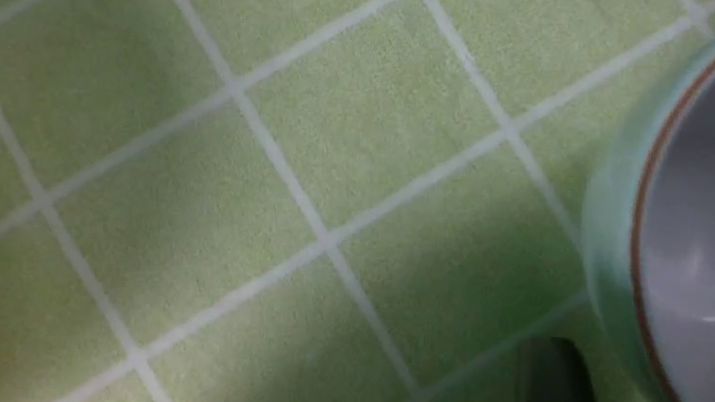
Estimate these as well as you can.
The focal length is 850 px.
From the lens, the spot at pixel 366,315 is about 0.169 m away.
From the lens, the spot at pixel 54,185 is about 0.171 m away.
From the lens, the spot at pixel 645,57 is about 0.168 m away.
